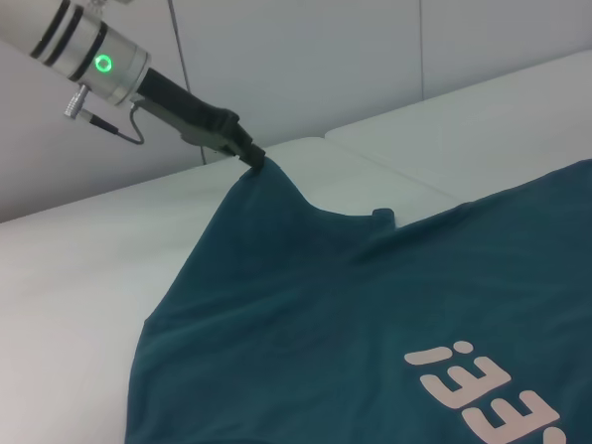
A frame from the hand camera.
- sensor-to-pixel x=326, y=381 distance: 42.3 centimeters
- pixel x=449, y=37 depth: 96.1 centimeters
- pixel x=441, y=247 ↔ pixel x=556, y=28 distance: 67.6 centimeters
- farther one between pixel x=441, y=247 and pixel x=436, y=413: pixel x=441, y=247
